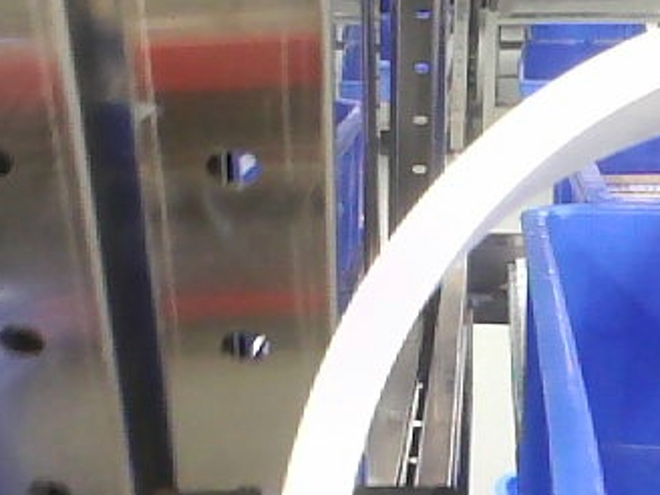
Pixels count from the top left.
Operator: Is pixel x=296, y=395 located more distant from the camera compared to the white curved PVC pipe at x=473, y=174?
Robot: Yes
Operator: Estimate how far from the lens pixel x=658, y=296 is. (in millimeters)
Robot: I'd estimate 598 mm.
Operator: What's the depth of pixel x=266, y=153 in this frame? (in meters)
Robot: It's roughly 0.231 m from the lens.
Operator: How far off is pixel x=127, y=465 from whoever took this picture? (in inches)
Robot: Roughly 11.0 in from the viewpoint.
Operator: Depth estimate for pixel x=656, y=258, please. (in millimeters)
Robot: Looks like 591 mm.
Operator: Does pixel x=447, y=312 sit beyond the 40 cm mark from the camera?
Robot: Yes
